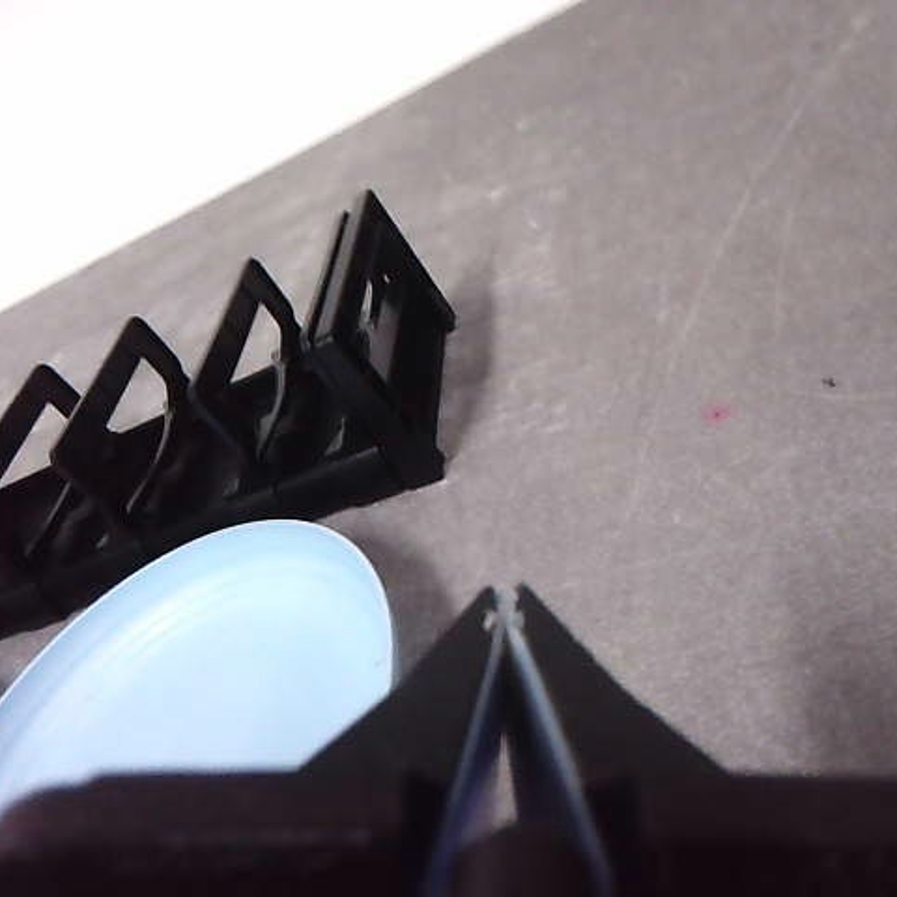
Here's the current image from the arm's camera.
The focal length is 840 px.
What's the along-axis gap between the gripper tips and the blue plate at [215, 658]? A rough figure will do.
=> About 15 centimetres.
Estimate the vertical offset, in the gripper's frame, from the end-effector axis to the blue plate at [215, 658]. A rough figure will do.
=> Down by 11 centimetres.
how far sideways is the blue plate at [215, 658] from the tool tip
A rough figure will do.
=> Left by 11 centimetres.
